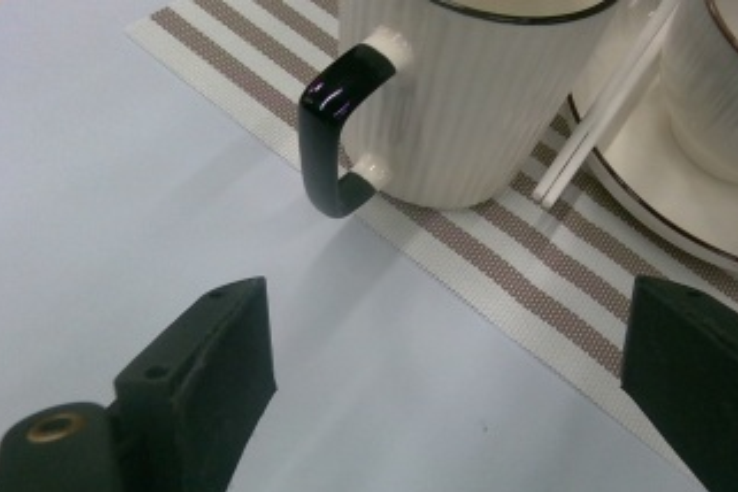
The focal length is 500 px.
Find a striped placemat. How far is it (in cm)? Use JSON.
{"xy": [541, 267], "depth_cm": 21.0}
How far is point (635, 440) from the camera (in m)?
0.184
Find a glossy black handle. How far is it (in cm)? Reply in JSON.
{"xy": [357, 74], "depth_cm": 13.2}
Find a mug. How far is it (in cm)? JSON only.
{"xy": [458, 70], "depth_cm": 14.1}
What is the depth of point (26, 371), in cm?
16.4
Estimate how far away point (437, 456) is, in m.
0.172
